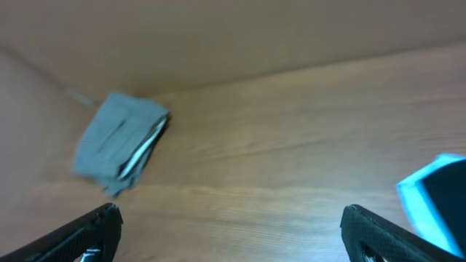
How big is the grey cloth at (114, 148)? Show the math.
Real size ≈ 28.8 cm
Opposite edges: (98, 183), (139, 98)
Size in the image = sqrt((139 - 98)^2 + (183 - 98)^2) = 94 px
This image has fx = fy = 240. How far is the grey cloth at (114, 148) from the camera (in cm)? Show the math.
Distance = focal length * real size / size in the image = 240 * 28.8 / 94 = 73.5 cm
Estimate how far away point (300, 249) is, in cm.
42.2
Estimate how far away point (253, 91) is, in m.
0.725
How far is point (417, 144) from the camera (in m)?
0.455
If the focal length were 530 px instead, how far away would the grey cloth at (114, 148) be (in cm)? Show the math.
Distance = focal length * real size / size in the image = 530 * 28.8 / 94 = 162.4 cm
